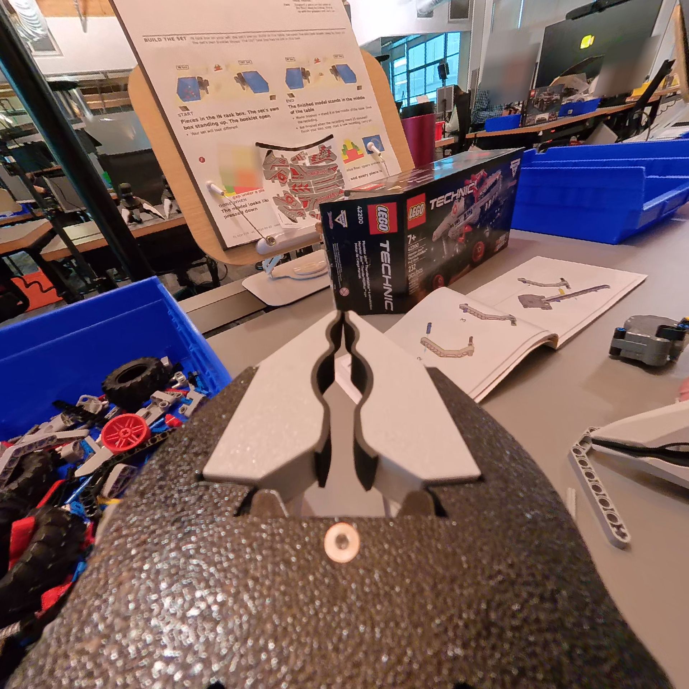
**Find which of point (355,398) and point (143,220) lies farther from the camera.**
Point (143,220).

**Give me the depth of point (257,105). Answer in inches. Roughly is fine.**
~14 inches.

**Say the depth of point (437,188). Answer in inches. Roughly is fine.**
~12 inches.

